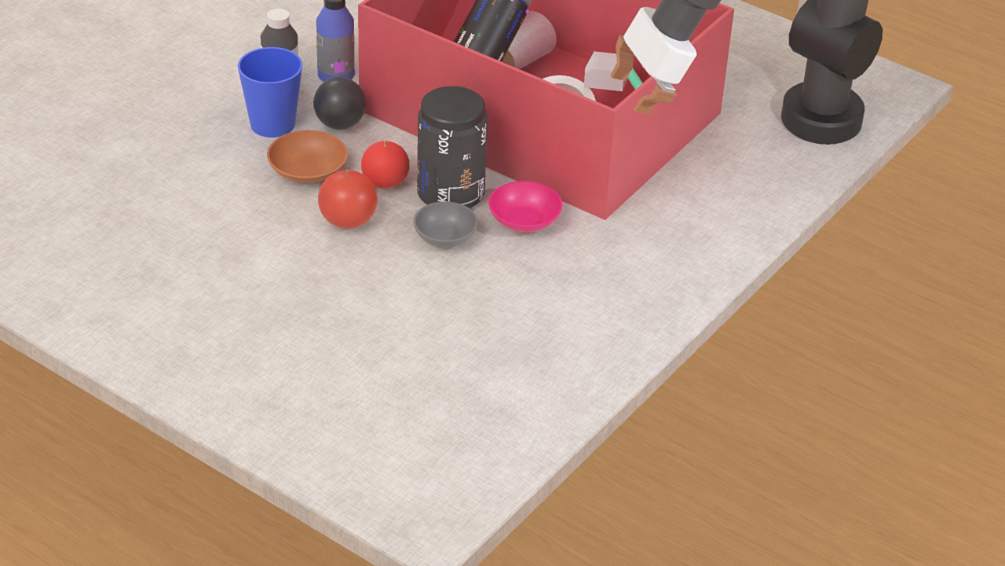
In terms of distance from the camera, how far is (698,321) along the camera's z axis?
242.1 centimetres

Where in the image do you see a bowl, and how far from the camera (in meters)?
(307, 156), 2.642 meters

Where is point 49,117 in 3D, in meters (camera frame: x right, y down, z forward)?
(-0.613, -0.224, 2.694)

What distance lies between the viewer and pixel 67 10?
2.897 metres

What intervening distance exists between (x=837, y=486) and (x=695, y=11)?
4.512 feet

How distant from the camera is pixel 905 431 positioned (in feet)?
11.584

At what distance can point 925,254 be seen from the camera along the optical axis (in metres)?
3.917

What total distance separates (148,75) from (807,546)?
4.421 feet

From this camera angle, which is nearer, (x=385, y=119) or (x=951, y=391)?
(x=385, y=119)

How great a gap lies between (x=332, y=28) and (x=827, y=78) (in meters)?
0.675

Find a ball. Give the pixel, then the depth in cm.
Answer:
(339, 103), 264.7 cm

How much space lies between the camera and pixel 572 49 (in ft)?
9.352

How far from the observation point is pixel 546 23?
280.3 cm

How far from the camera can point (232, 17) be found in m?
2.899

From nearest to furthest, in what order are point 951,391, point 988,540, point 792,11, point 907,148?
point 988,540, point 951,391, point 907,148, point 792,11

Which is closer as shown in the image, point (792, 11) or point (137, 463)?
point (137, 463)

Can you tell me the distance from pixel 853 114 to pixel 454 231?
59.0 cm

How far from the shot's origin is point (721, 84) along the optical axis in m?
2.718

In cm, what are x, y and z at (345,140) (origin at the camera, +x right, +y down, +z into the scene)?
(-21.1, -19.2, 267.9)
